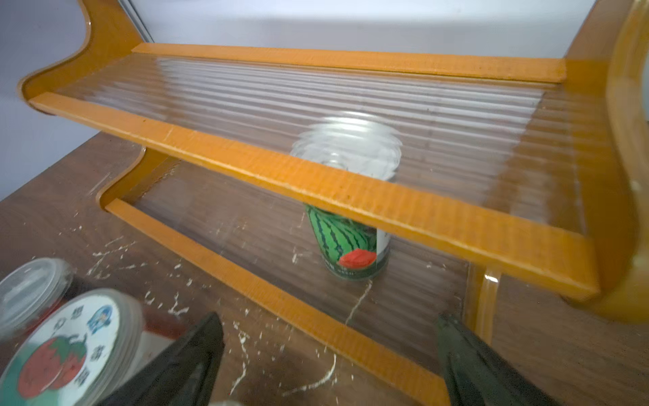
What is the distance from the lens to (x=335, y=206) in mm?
103

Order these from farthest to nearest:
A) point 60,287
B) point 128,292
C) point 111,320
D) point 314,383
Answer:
point 128,292, point 60,287, point 314,383, point 111,320

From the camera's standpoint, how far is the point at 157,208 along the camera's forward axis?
1.113 ft

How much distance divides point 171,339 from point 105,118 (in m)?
0.181

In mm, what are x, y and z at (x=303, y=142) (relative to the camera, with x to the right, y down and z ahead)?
(-14, -32, 142)

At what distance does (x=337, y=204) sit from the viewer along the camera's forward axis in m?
0.101

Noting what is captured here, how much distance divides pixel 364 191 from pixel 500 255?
52 millimetres

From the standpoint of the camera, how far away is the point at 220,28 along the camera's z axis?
0.487 metres

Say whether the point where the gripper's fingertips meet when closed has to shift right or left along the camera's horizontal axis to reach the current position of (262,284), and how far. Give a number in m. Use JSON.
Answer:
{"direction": "left", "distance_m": 0.064}

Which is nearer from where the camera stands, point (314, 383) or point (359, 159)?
point (359, 159)

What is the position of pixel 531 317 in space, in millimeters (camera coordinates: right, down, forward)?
(177, 96, 195)

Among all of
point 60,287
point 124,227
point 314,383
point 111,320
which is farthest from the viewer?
point 124,227

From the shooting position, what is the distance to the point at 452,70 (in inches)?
6.26

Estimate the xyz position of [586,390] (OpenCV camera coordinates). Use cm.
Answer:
(18.9, 13.1, 16.5)

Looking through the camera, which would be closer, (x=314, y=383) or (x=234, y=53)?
(x=314, y=383)

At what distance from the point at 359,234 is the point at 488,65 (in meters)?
0.137

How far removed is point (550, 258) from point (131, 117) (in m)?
0.265

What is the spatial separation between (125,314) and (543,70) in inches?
12.62

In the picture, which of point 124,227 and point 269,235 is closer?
point 269,235

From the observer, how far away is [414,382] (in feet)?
0.544

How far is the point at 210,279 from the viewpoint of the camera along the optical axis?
0.264 metres

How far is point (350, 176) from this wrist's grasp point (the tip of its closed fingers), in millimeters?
62

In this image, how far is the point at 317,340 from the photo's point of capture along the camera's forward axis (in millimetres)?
201

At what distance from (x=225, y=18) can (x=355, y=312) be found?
56.2 cm

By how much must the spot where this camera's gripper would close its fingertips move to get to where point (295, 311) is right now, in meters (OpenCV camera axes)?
(-0.029, 0.047, 0.113)

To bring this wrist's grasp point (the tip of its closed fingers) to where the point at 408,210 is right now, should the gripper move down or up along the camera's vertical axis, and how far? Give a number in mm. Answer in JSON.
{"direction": "up", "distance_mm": 46}

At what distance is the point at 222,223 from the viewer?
0.306 m
